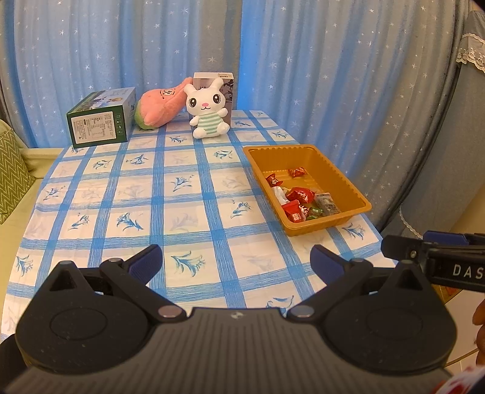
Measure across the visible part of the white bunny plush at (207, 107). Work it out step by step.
Actual span: about 11.6 cm
Opposite edges: (187, 111), (224, 105)
Span in pixels = sqrt((224 - 187)^2 + (111 - 105)^2) = 37 px
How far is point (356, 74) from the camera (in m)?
0.85
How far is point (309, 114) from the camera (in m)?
0.97
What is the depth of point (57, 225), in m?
0.38
